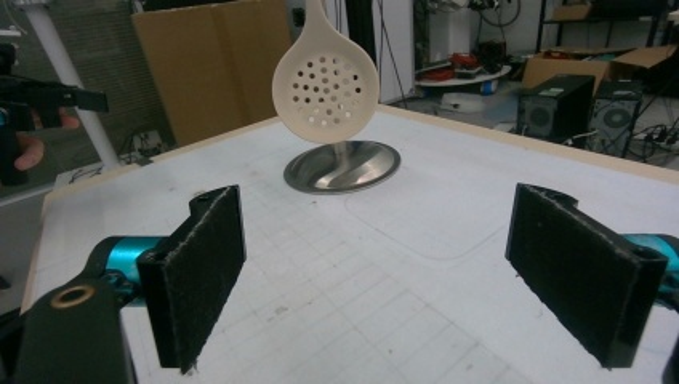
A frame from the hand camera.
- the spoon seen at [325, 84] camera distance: 0.3 m
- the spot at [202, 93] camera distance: 1.9 m
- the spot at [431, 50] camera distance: 3.0 m
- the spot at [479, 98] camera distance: 2.6 m
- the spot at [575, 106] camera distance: 1.5 m
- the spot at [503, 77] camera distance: 3.0 m
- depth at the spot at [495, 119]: 2.3 m
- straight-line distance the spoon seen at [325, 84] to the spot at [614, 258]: 0.3 m
